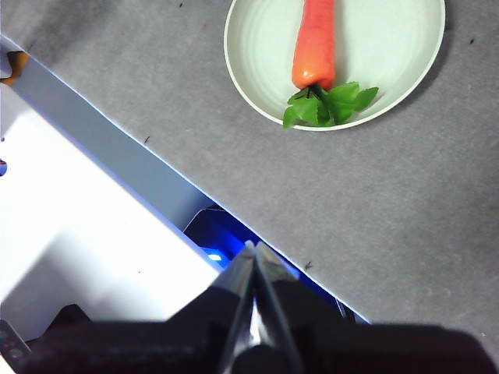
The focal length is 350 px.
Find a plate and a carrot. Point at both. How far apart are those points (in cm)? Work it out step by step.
Plate: pixel (388, 39), depth ≈ 32.9 cm
Carrot: pixel (314, 51), depth ≈ 31.0 cm
Difference in the image plane ≈ 7.4 cm
Depth difference = 32.9 - 31.0 = 1.9 cm
Total distance = sqrt(difference in the image plane^2 + depth difference^2) = sqrt(7.4^2 + 1.9^2) = 7.6 cm
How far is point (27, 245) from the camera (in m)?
0.41
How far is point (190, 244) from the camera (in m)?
0.36
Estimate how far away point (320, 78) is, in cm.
30.6
